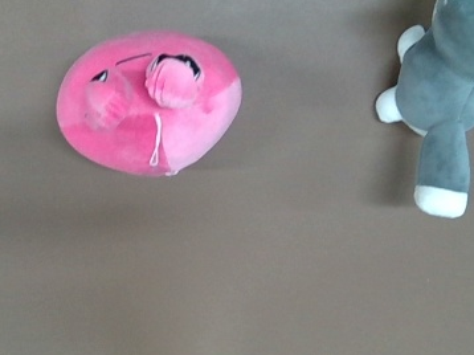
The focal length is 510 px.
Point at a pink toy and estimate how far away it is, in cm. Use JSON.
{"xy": [147, 100], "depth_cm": 45.7}
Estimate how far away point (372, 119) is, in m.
0.616
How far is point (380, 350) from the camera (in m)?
0.705
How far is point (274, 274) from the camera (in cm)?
67.2
